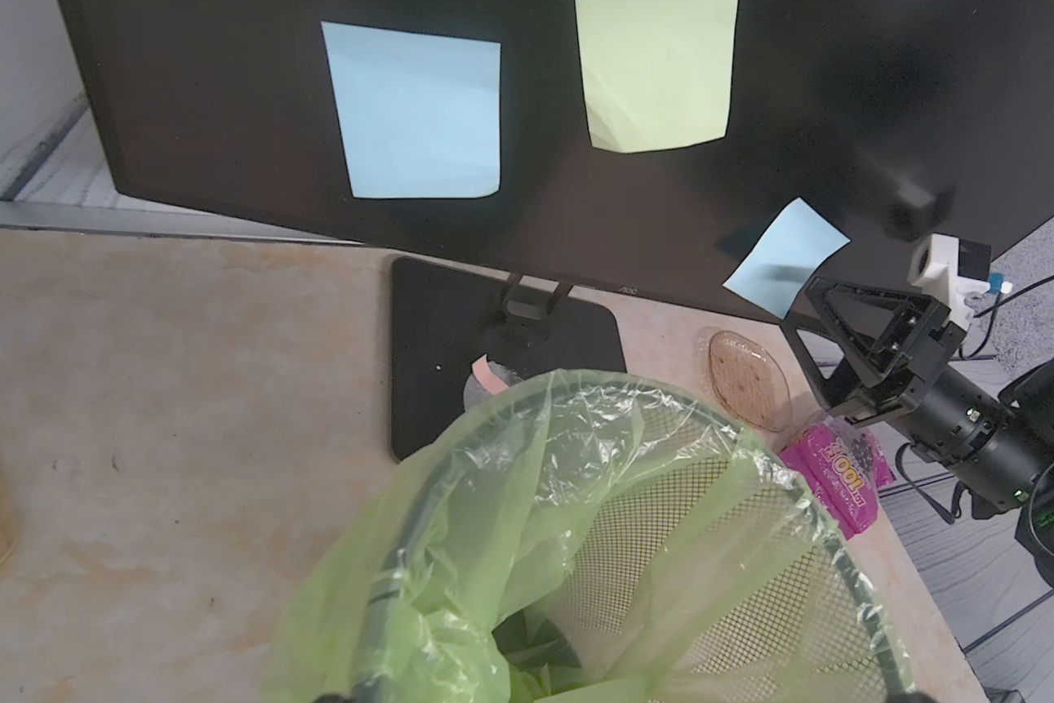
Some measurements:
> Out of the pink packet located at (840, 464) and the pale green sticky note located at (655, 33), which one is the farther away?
pink packet
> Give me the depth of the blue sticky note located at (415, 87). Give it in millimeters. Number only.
258
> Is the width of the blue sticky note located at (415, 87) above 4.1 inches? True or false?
False.
